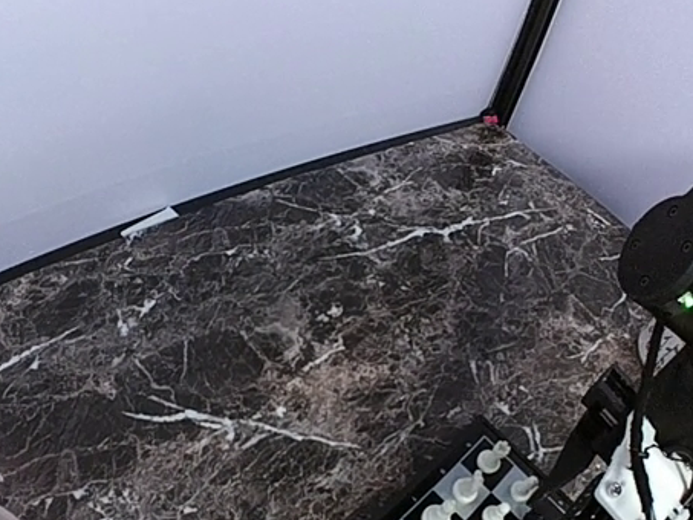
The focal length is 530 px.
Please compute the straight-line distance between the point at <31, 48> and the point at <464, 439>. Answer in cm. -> 43 centimetres
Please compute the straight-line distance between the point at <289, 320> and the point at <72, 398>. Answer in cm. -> 18 centimetres
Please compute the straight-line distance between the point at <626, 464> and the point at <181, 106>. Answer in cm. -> 44 centimetres
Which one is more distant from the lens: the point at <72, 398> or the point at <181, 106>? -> the point at <181, 106>
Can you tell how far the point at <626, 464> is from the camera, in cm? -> 21 centimetres
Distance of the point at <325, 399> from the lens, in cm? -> 38 centimetres
